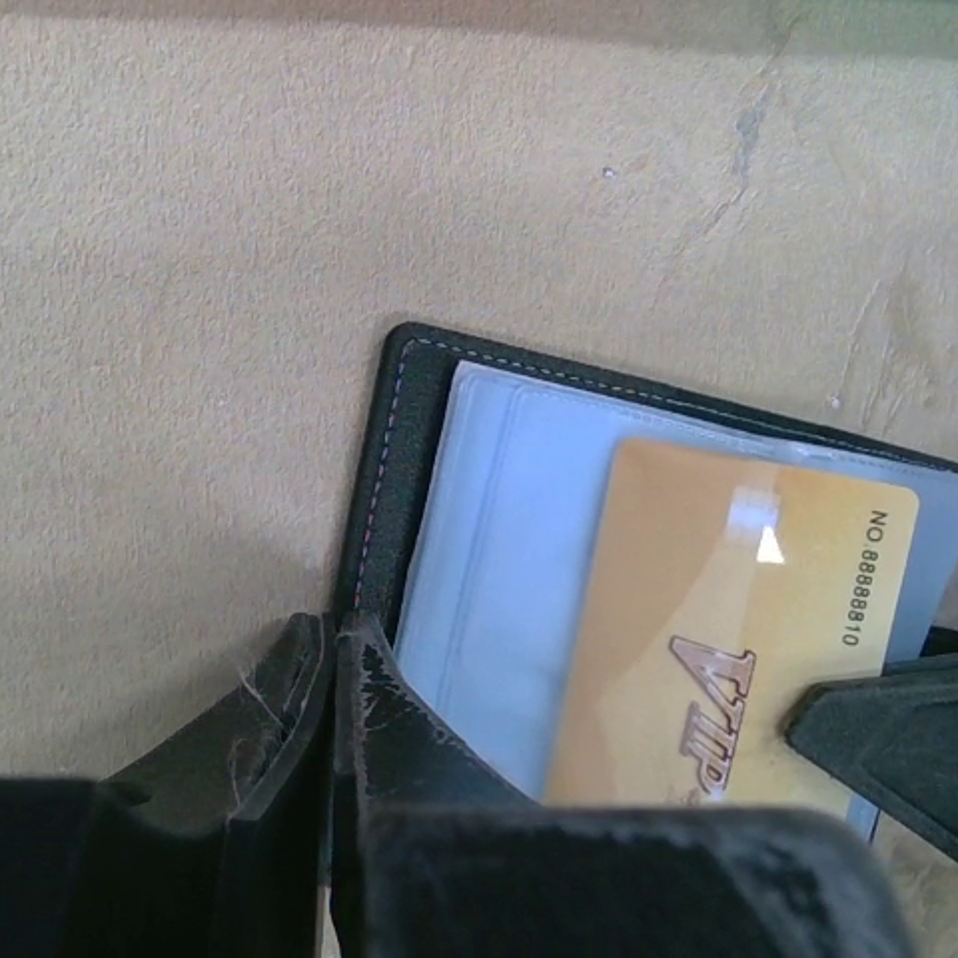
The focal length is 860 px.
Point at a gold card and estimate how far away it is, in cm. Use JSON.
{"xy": [753, 549], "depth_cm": 15.2}
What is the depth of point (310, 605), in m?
0.15
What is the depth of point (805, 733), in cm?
15.1
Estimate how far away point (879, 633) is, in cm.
15.3
